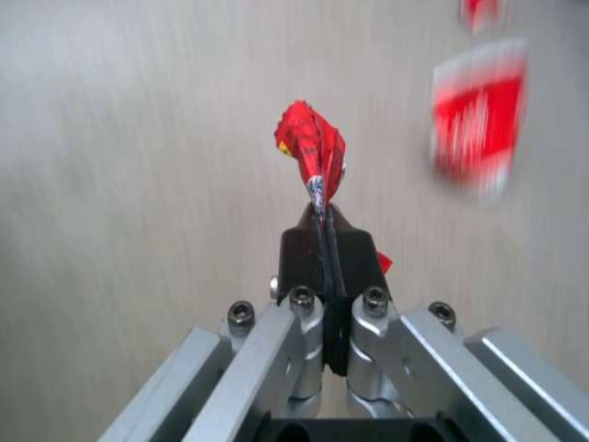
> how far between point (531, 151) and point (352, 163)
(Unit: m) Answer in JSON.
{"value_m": 0.225}
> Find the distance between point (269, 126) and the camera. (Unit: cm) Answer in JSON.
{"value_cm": 30.4}
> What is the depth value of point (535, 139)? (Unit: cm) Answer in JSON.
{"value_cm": 36.0}
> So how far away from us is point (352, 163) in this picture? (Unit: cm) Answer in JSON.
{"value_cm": 29.3}
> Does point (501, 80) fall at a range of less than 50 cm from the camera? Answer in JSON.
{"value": true}
